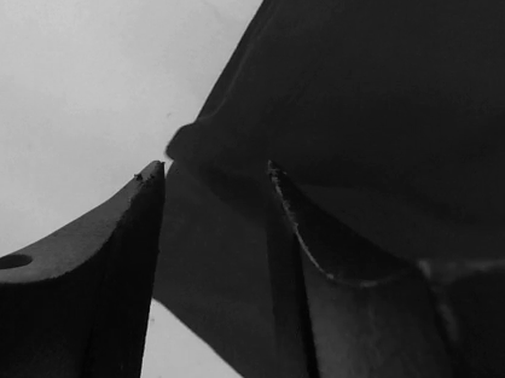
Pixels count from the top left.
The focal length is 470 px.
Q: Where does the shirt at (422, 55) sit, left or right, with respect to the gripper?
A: right
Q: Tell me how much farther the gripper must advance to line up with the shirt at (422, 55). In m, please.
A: approximately 0.035 m
